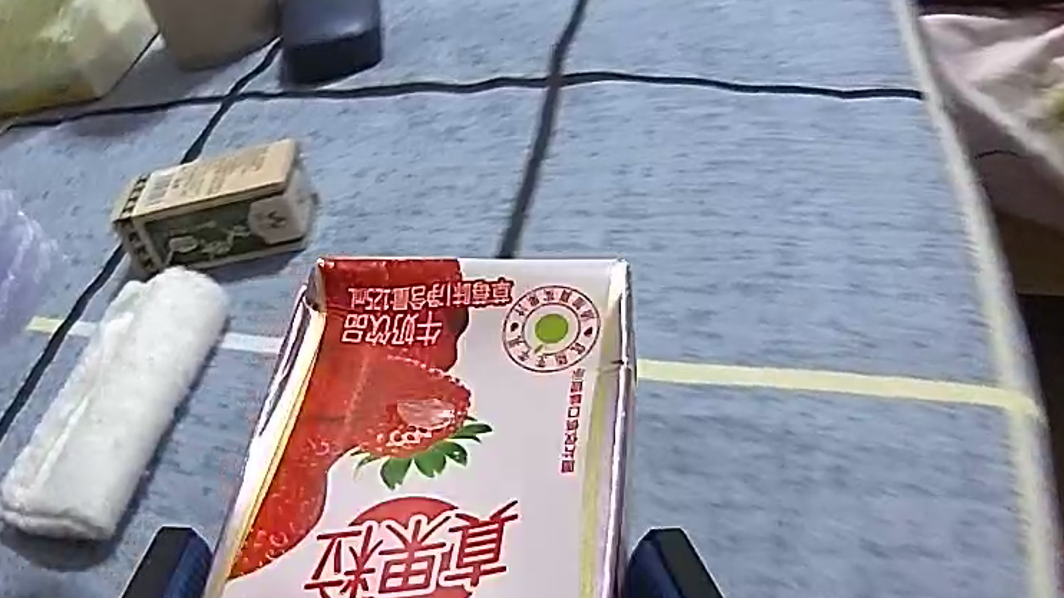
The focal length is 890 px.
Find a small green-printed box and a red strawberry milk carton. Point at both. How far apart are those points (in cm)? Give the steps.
Small green-printed box: at (218, 212), depth: about 31.0 cm
Red strawberry milk carton: at (433, 499), depth: about 11.1 cm
Gap in the image plane: about 9.5 cm
Depth gap = 31.0 - 11.1 = 19.9 cm
Distance = sqrt(gap in the image plane^2 + depth gap^2) = sqrt(9.5^2 + 19.9^2) = 22.1 cm
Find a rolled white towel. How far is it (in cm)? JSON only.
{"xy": [118, 413], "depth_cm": 25.7}
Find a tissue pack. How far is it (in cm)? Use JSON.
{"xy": [32, 26], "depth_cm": 45.0}
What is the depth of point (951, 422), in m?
0.202
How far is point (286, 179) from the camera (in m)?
0.305
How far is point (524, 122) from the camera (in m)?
0.345
